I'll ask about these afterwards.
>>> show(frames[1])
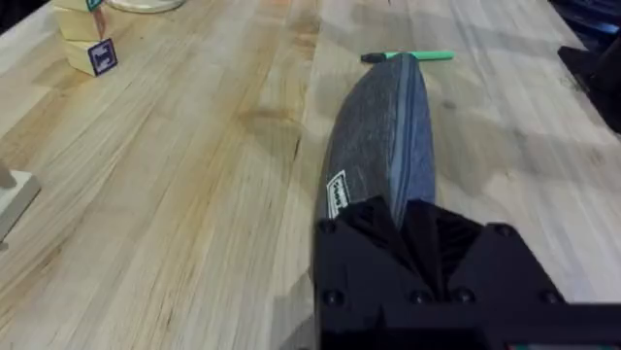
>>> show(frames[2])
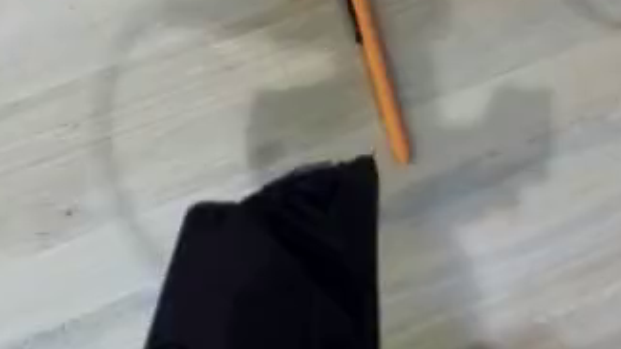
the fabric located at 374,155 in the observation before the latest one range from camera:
211 millimetres.
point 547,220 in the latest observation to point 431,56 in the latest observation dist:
137 millimetres.
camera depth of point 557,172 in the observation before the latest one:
366 millimetres.
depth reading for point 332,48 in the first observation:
450 millimetres.
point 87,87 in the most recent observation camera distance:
440 millimetres.
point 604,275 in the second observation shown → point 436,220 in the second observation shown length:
125 millimetres.
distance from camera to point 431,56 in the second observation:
440 millimetres.
